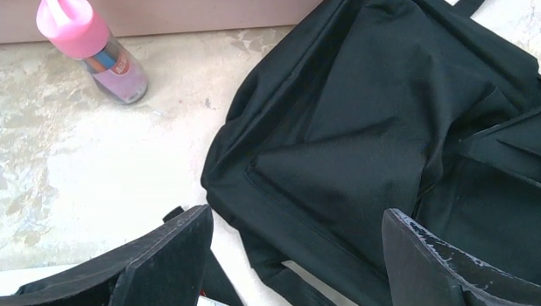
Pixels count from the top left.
**Question:** Which is at less depth: pixel (73, 49) or pixel (113, 152)?
**Answer:** pixel (73, 49)

**Question:** Can you tell how far the student bag at (377, 116) is from the camera? No need to be exact.
**Answer:** about 323 millimetres

**Question:** What is the depth value of pixel (127, 274)? No need to be exact.
**Answer:** about 85 millimetres

**Question:** Give me the depth of pixel (321, 135). No need to be exact.
**Answer:** about 334 millimetres

**Question:** Give me the depth of pixel (407, 7). No need to be exact.
**Answer:** about 333 millimetres

**Question:** Is the camera more than 500 millimetres away from pixel (216, 246)? True or false?
**Answer:** false

**Question:** Estimate how far from the lens pixel (392, 79) is. No need to be exact.
**Answer:** about 320 millimetres

